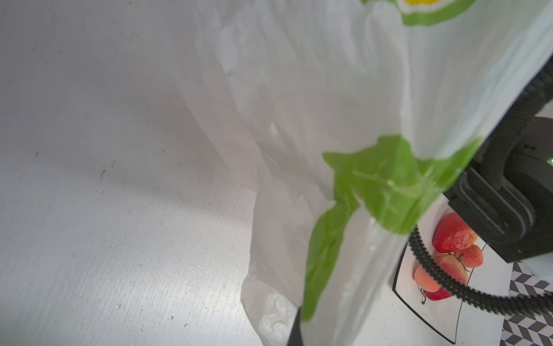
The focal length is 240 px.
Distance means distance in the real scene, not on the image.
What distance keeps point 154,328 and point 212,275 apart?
0.194 ft

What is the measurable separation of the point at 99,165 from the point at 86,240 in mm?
54

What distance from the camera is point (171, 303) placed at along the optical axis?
222 mm

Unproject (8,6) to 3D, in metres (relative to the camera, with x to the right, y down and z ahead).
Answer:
(-0.177, -0.104, 0.176)

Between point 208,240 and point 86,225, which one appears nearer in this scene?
point 86,225

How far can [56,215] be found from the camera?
187mm

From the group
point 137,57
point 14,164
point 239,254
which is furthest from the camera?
point 239,254

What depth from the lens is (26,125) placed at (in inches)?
7.09

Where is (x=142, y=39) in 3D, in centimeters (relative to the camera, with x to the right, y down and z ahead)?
(-10.9, -10.3, 20.9)

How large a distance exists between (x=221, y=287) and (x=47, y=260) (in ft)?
0.435

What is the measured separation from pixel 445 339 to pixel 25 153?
633mm

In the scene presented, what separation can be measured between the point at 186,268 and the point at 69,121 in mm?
142

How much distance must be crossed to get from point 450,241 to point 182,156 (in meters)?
0.410

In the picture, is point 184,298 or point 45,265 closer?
point 45,265

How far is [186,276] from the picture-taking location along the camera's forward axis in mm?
228

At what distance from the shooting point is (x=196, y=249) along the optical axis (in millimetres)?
231

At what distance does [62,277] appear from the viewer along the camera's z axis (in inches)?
7.45

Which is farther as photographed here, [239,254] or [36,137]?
[239,254]

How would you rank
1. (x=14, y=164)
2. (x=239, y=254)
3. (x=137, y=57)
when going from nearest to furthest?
(x=14, y=164) → (x=137, y=57) → (x=239, y=254)

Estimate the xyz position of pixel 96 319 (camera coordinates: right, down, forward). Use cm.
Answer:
(-14.0, 10.7, 19.8)

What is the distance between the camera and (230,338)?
24.7 centimetres

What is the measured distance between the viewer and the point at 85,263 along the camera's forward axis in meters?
0.195

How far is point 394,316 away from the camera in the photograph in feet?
1.186
